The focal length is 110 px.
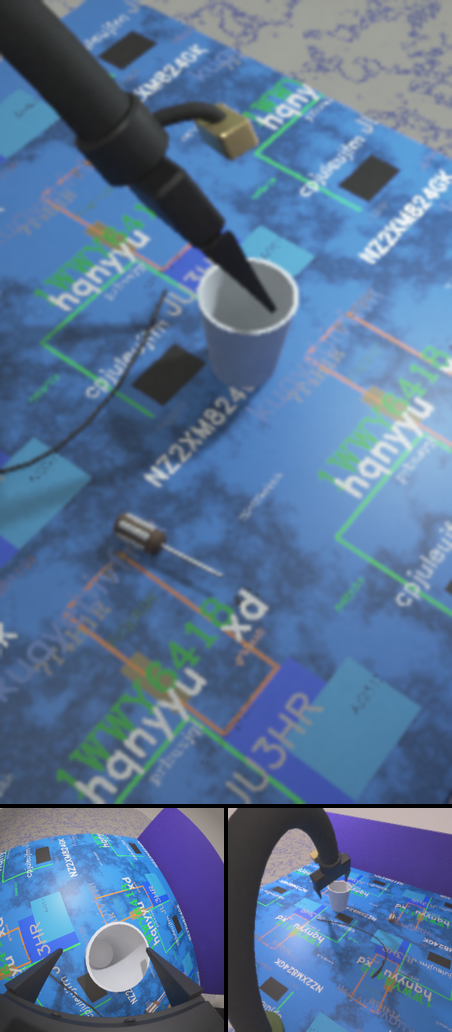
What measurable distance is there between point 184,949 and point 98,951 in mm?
313

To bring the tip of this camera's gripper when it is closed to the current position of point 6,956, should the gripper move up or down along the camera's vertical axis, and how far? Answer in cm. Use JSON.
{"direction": "down", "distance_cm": 3.1}

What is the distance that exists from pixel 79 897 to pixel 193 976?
0.51 meters

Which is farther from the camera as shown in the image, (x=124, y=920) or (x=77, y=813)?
(x=77, y=813)

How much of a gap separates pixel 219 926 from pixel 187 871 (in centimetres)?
23.1

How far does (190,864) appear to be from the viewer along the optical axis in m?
0.27

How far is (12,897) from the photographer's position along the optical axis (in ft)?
0.48

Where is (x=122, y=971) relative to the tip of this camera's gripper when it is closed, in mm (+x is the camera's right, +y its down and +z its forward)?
(27, 42, 29)

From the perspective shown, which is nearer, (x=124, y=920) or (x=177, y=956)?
(x=124, y=920)

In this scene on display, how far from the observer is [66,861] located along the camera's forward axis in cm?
21.4

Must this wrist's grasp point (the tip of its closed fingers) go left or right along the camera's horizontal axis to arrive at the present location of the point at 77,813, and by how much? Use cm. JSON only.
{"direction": "left", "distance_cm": 70.8}

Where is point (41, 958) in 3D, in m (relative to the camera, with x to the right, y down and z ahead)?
(-0.123, 0.067, 0.151)

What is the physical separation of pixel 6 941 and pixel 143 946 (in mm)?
239

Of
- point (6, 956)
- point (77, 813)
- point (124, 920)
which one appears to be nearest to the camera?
point (6, 956)

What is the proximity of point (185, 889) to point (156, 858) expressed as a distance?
177 mm

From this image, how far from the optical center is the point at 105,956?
0.640 feet

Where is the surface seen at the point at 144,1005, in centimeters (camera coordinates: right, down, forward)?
(8.1, 21.6, 20.1)

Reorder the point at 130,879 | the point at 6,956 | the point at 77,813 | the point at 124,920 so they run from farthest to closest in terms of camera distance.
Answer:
1. the point at 77,813
2. the point at 130,879
3. the point at 124,920
4. the point at 6,956

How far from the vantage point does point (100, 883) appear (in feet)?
0.78

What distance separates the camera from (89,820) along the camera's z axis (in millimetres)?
1363

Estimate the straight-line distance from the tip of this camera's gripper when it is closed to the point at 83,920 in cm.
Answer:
9.6

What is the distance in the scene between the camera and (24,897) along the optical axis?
159 mm

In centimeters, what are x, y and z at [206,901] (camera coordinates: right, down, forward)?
(32.7, -6.4, 26.6)

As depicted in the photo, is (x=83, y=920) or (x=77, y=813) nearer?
(x=83, y=920)

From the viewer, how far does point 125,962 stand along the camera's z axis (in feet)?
0.54

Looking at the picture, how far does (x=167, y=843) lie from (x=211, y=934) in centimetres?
38.5

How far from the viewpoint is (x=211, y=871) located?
0.21 m
